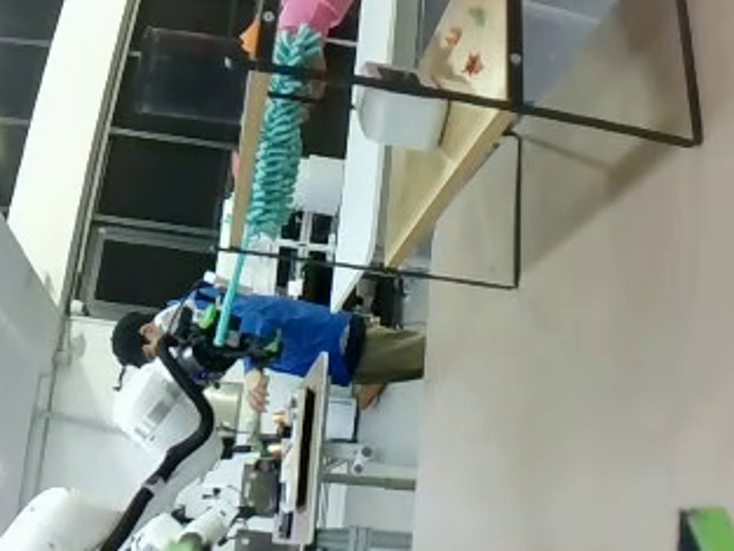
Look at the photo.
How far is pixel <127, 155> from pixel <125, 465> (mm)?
1779 millimeters
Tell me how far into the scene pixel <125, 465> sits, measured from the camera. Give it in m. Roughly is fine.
4.69 meters
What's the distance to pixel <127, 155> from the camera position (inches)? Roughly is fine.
185 inches
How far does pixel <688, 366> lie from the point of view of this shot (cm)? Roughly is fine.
55 centimeters
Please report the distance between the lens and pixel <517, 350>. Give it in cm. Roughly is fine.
91 centimeters
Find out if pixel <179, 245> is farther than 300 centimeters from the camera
yes
